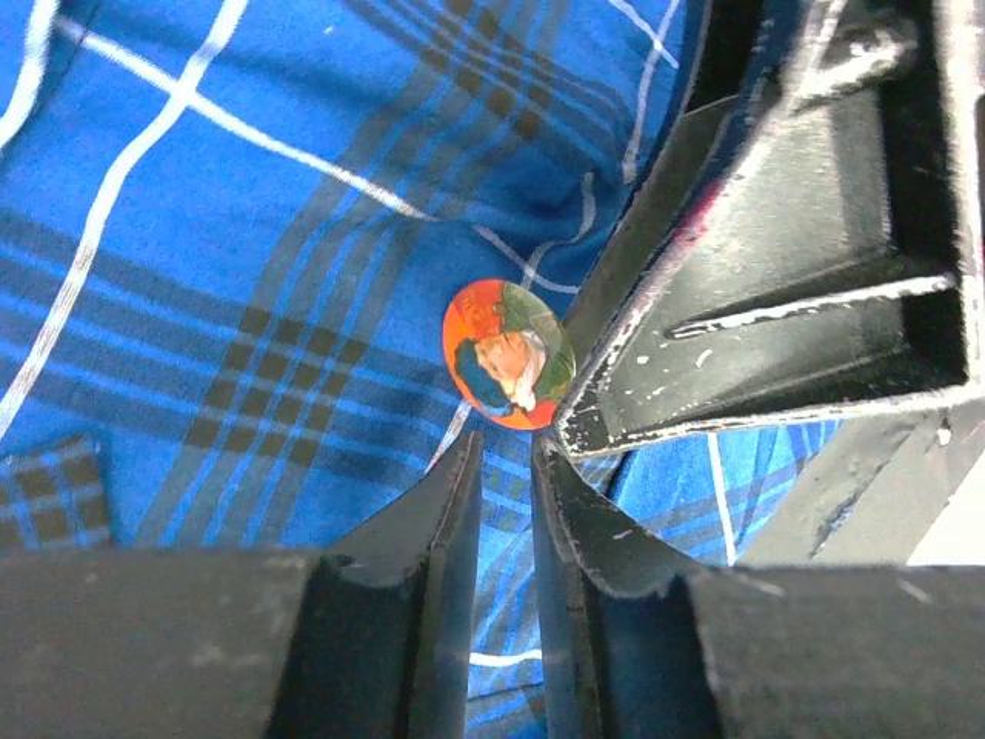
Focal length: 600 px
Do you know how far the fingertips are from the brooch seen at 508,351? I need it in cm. The brooch seen at 508,351 is 2.6 cm away.
